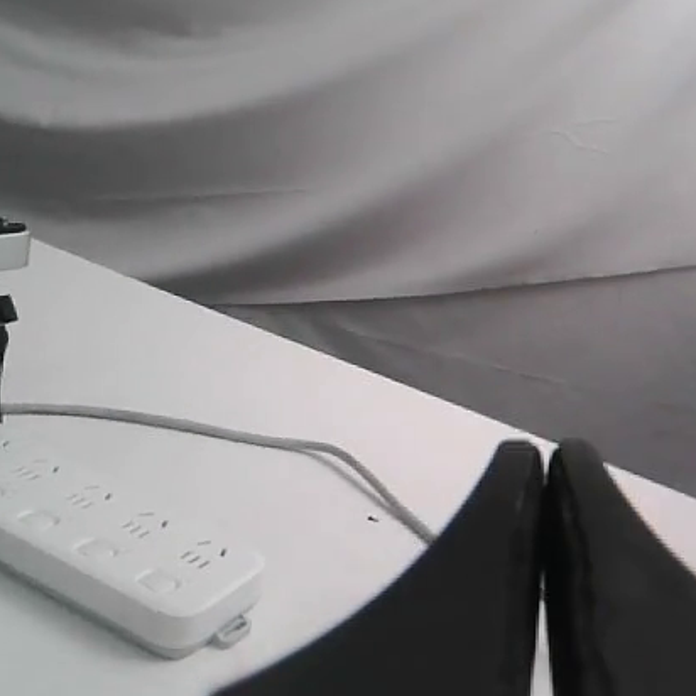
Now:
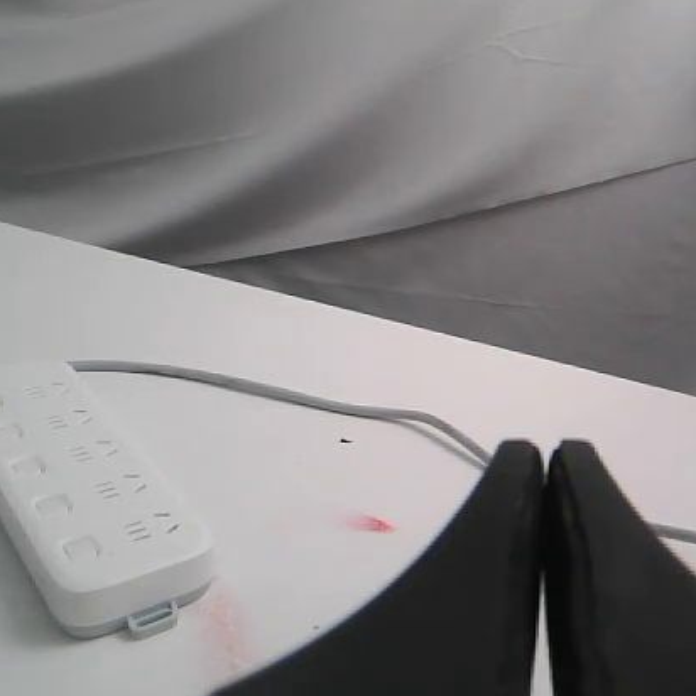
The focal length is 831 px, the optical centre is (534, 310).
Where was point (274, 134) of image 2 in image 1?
[333, 190]
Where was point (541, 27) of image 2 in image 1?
[602, 120]
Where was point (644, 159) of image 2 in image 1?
[689, 256]
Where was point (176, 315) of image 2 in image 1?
[223, 370]
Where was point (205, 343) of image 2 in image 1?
[247, 404]
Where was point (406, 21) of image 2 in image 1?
[473, 99]
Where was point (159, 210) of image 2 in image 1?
[212, 248]
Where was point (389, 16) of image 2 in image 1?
[458, 93]
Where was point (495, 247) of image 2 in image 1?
[533, 323]
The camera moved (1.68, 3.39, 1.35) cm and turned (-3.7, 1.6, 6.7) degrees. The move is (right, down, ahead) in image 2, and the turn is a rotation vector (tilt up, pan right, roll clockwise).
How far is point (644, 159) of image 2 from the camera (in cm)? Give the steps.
In image 1: (689, 256)
Lens distortion: small
Corrected for the turn = (689, 256) rotated by (3.7, -1.6, -6.7) degrees = (656, 186)
Disparity in y = 186 − 159 = 27 px
Pixels from centre = 186 − 310 = -124 px
Depth = (focal length × move down − pixels from centre × move ahead) / disparity = (831 × 3.39 − (-124) × 1.35) / 27 = (2817.09 − (-167.4)) / 27 = 2984.49 / 27 = 110.5 cm
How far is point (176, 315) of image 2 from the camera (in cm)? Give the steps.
In image 1: (223, 370)
Lens distortion: small
Corrected for the turn = (223, 370) rotated by (3.7, -1.6, -6.7) degrees = (204, 354)
Disparity in y = 354 − 315 = 39 px
Pixels from centre = 354 − 310 = 44 px
Depth = (focal length × move down − pixels from centre × move ahead) / disparity = (831 × 3.39 − 44 × 1.35) / 39 = (2817.09 − 59.4) / 39 = 2757.69 / 39 = 70.7 cm
